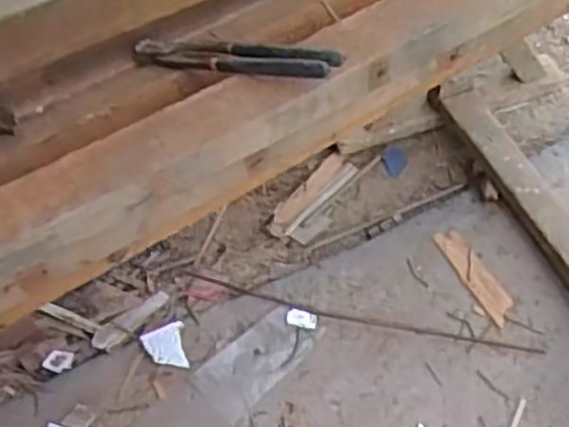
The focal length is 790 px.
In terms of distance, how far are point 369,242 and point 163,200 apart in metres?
0.973

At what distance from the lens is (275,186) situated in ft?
5.753

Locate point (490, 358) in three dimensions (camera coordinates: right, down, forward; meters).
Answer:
(0.380, 0.266, 1.440)

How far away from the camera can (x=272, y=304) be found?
154.1cm

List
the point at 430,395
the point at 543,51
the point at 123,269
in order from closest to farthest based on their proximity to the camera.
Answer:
the point at 430,395 → the point at 123,269 → the point at 543,51

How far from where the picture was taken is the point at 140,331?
151.0cm

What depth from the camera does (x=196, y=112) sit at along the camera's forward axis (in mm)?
685

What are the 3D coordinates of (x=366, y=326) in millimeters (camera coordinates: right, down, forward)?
(156, 216, 1498)

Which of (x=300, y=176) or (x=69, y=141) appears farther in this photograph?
(x=300, y=176)

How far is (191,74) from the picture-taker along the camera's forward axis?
0.754m

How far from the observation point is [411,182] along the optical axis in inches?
68.03

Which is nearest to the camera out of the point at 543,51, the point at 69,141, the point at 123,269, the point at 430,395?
the point at 69,141

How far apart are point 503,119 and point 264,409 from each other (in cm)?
86.5

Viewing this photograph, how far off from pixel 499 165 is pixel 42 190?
1179 millimetres

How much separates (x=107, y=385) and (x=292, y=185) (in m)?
0.590

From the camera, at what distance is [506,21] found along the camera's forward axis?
30.62 inches

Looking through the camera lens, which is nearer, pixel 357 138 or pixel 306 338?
pixel 306 338

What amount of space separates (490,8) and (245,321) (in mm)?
904

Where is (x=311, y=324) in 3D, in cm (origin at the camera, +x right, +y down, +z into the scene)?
(5.2, 21.3, 150.6)

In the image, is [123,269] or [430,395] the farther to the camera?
[123,269]

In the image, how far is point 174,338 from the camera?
148.4 centimetres

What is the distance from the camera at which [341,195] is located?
1.721m

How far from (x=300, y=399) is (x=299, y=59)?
0.896m
